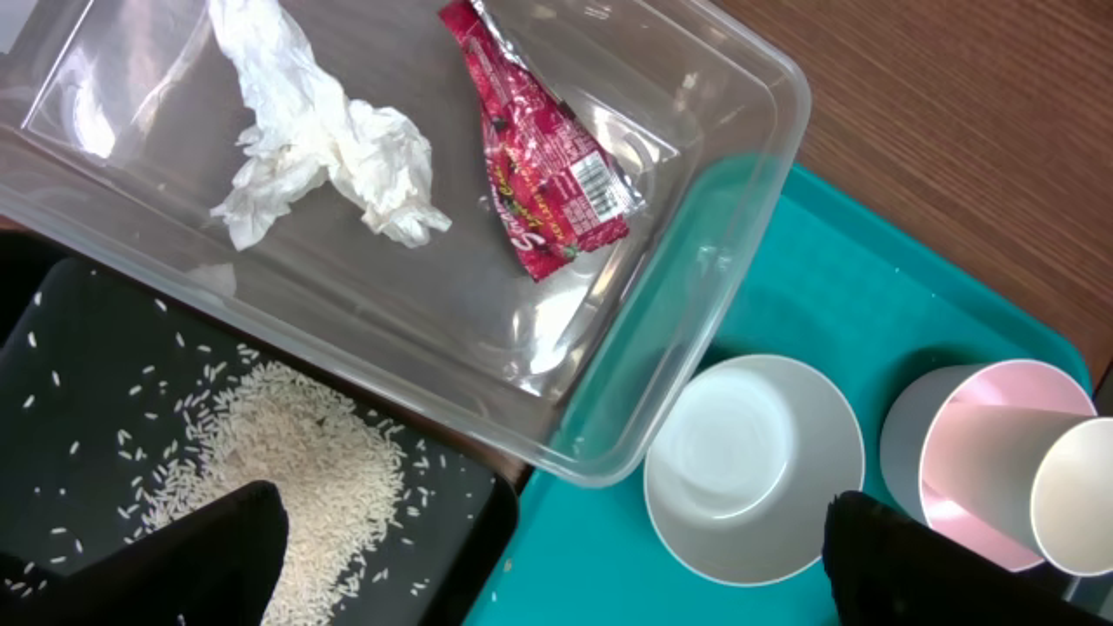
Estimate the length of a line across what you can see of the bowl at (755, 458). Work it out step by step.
Actual span ≈ 12.3 cm
Edges: (693, 571), (813, 369)
Span in the image = √((813 - 693)² + (571 - 369)²) = 235 px
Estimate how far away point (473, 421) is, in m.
0.218
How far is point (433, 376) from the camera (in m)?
0.304
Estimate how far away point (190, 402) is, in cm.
28.7
